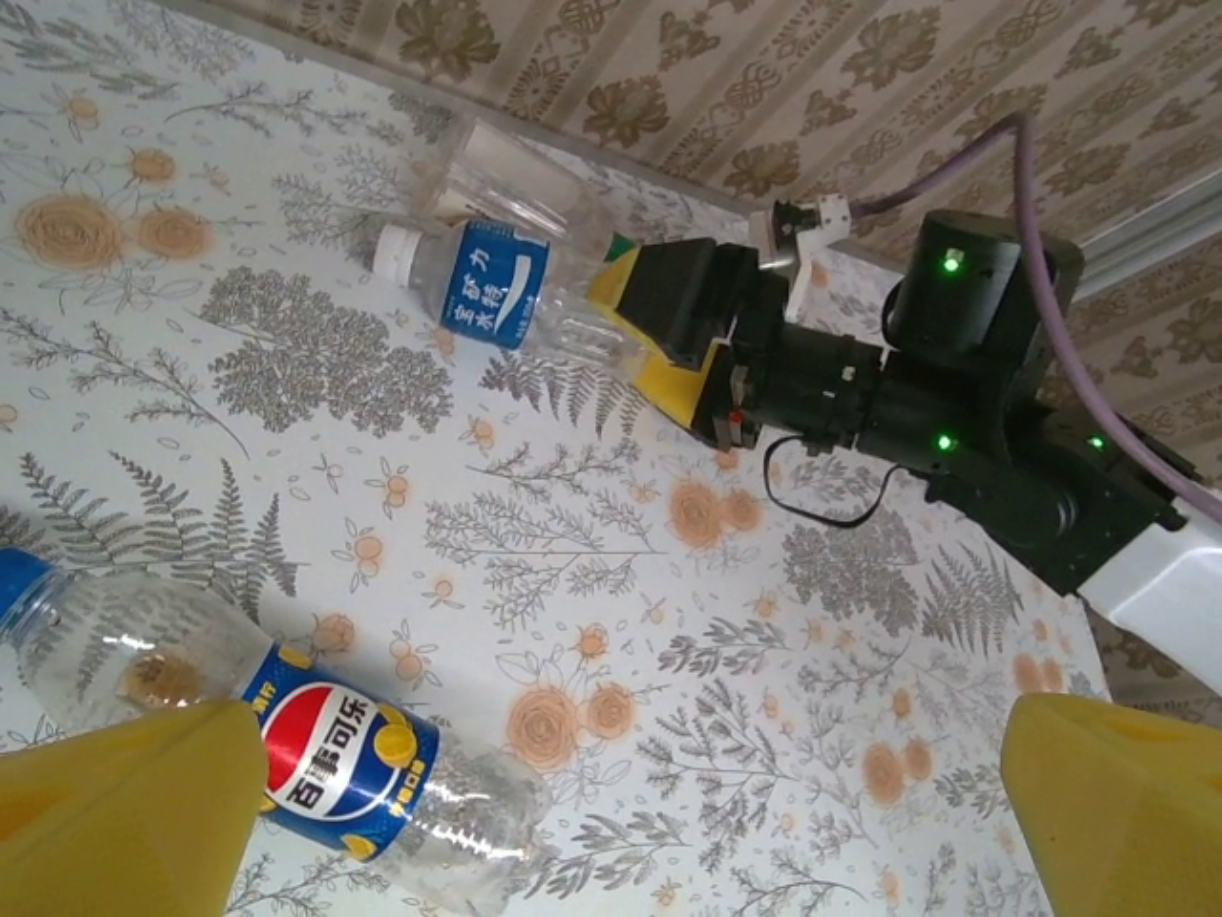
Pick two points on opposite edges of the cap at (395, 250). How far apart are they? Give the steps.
Real size ≈ 2.8 cm
Edges: (387, 277), (403, 228)
Apparent size = √((403 - 387)² + (277 - 228)²) = 52 px
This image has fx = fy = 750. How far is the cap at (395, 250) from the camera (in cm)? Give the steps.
Distance from the camera = focal length · real size / apparent size = 750 · 2.8 / 52 = 40.4 cm
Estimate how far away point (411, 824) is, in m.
0.28
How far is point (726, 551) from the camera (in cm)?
49.4
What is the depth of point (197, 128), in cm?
39.0
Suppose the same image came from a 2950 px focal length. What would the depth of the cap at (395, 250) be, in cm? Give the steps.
Distance from the camera = focal length · real size / apparent size = 2950 · 2.8 / 52 = 158.8 cm
